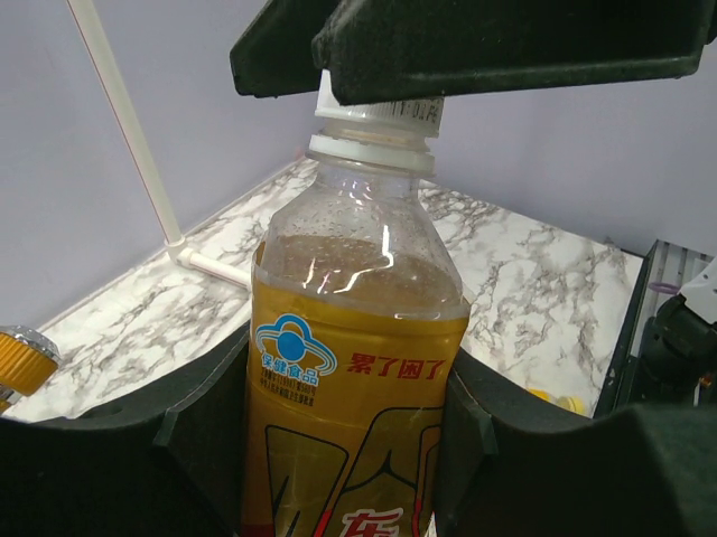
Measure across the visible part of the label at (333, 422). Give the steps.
True span ≈ 4.7 cm
Edge pixels: (248, 407), (438, 442)
Span in the image = √((438 − 248)² + (442 − 407)²) = 193 px
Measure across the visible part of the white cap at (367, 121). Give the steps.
True span ≈ 2.8 cm
Edge pixels: (316, 111), (437, 135)
Span in the image = √((437 − 316)² + (135 − 111)²) = 123 px
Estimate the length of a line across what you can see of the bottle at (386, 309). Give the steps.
True span ≈ 5.0 cm
Edge pixels: (252, 303), (467, 313)
Span in the image = √((467 − 252)² + (313 − 303)²) = 215 px
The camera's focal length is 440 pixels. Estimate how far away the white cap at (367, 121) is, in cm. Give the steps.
Distance from the camera = focal length × true span / span in the image = 440 × 2.8 / 123 = 10.0 cm
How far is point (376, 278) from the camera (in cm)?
9.3
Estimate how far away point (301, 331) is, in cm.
9.2
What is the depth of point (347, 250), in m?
0.10
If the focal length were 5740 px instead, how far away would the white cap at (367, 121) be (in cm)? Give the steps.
Distance from the camera = focal length × true span / span in the image = 5740 × 2.8 / 123 = 130.7 cm
